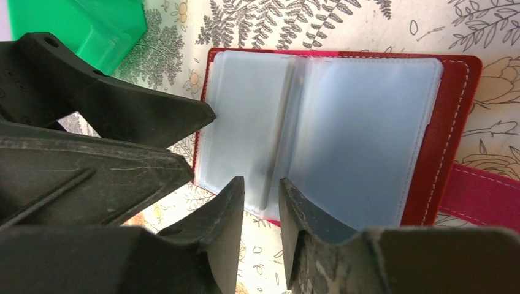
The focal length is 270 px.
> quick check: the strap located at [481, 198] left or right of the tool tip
right
